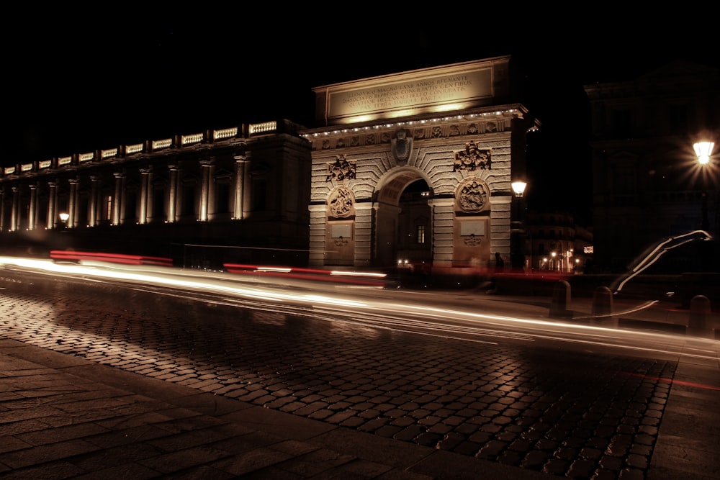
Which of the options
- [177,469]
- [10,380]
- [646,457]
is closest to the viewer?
[177,469]

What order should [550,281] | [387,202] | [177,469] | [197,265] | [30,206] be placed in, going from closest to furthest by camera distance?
[177,469] < [550,281] < [387,202] < [197,265] < [30,206]

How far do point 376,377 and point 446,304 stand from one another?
10206 millimetres

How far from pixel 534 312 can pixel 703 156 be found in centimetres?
598

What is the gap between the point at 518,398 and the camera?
6.00m

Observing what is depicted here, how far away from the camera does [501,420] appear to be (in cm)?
517

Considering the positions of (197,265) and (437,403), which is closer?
(437,403)

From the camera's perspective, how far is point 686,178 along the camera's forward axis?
35.8m

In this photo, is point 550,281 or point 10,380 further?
point 550,281

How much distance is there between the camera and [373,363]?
7809 mm

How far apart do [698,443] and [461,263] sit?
81.5 ft

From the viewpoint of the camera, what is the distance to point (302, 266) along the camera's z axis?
39.9m

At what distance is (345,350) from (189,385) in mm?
3149

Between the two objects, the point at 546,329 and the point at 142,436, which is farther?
the point at 546,329

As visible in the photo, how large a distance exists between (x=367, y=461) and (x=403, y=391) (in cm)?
234

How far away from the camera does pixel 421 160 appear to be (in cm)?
3033

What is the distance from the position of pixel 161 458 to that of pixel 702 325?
1228 centimetres

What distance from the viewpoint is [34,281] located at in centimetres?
2172

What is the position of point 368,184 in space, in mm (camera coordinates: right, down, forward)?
(487, -3264, 32062)

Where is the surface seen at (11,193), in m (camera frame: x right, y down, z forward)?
(-40.23, -5.33, 62.94)

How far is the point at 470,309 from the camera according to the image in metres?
15.8

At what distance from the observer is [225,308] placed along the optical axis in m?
14.2

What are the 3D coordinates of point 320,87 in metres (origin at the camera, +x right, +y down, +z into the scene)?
(-2.46, -9.40, 33.53)
